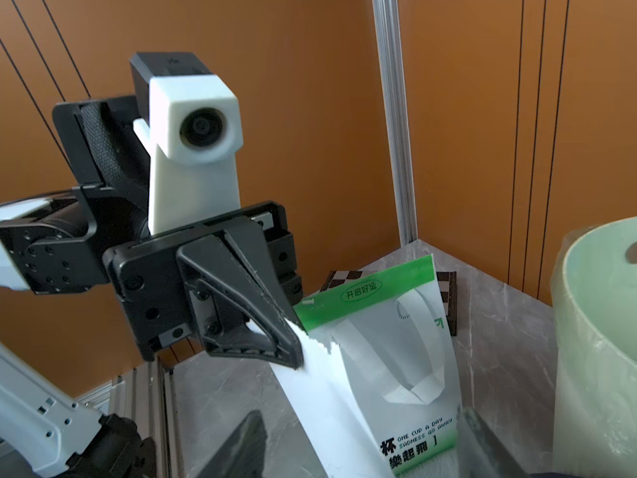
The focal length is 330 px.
Prompt: Compute the depth of the receipt seen at column 339, row 410 in camera coordinates. Tell me briefly.
Response: 142 mm, roughly.

Prompt: How far is the surface at column 398, row 284 to the surface at column 164, row 84? Tell me briefly.
Response: It comes to 296 mm.

Prompt: Less than 60 mm between the lens and the surface at column 164, row 84? Write 1 for yes and 0 for no.
Response: 0

Prompt: Estimate the camera's range to the surface at column 523, row 117. Tell me briefly.
Response: Approximately 553 mm.

